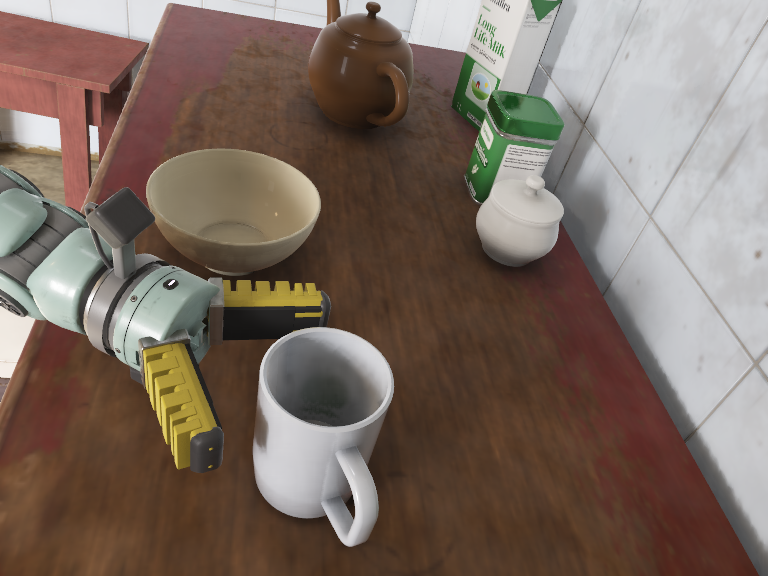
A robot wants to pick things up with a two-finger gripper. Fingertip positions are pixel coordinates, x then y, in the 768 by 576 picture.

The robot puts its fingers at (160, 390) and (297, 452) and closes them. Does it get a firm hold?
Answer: No

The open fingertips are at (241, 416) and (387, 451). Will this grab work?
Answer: Yes

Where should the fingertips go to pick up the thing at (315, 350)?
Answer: [[242, 416], [391, 440]]

